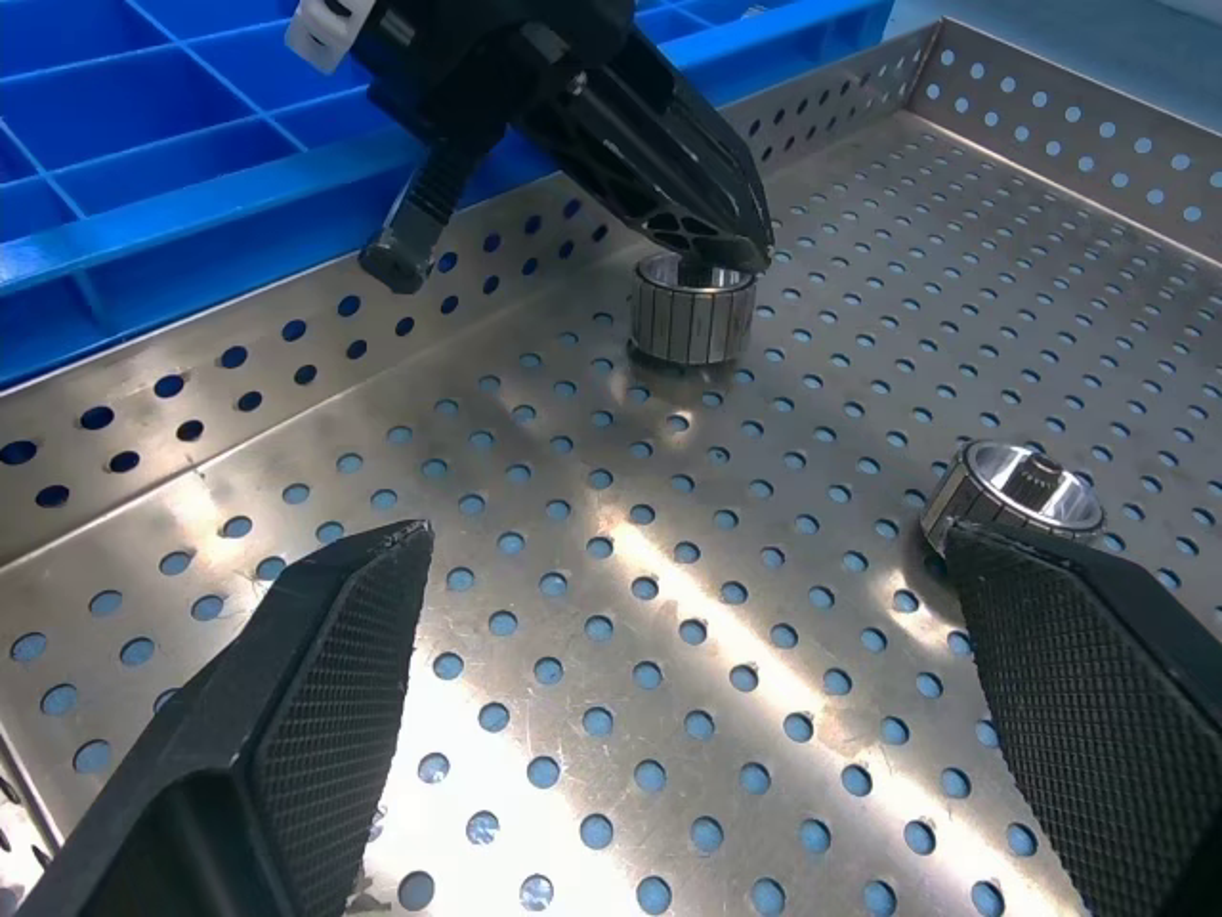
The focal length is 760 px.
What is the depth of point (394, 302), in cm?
21.3
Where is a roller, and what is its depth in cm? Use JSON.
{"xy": [690, 310], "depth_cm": 22.3}
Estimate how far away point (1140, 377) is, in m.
0.264
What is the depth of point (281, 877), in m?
0.062
